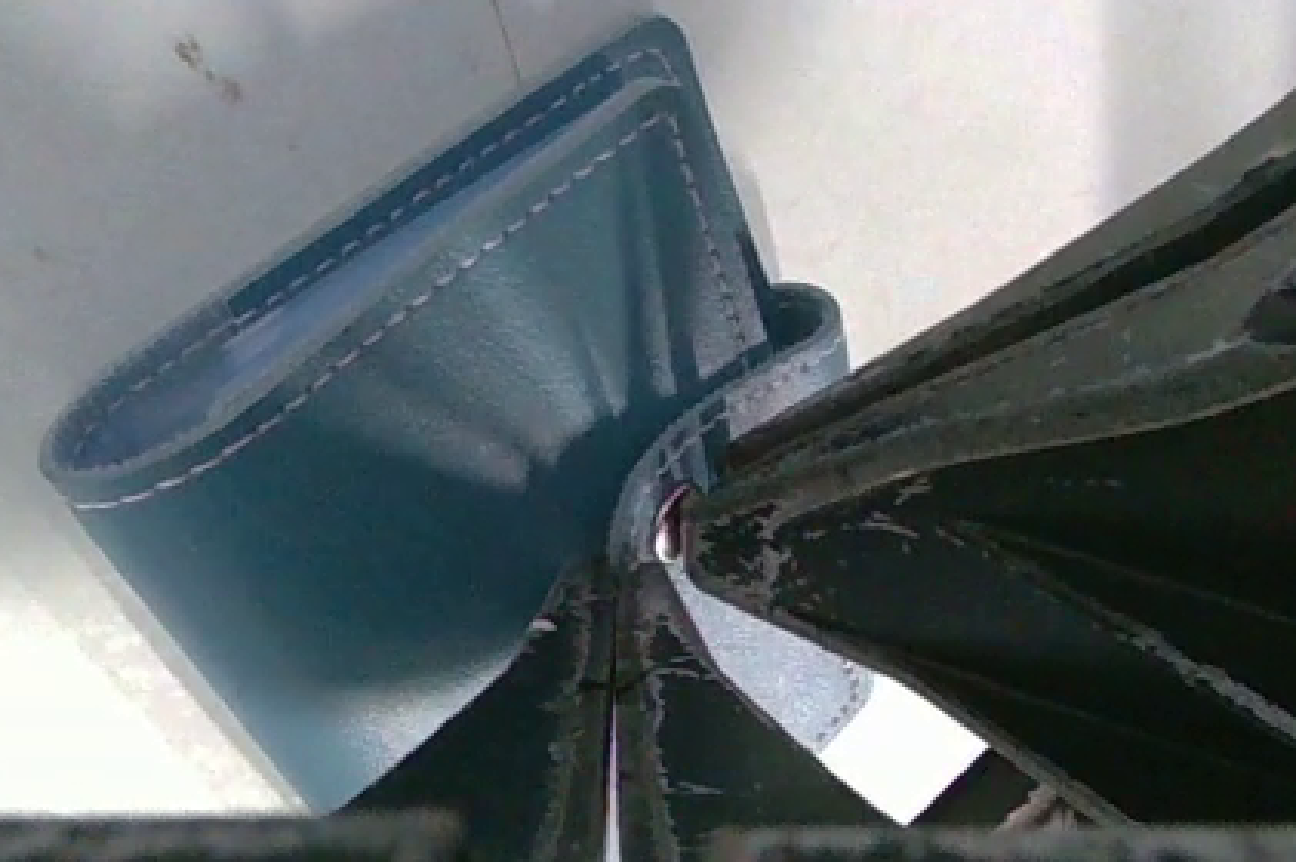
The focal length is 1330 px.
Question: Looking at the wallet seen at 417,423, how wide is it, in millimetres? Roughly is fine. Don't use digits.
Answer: Forty-four millimetres

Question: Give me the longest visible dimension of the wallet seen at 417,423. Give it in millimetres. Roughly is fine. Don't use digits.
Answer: Seventy-three millimetres

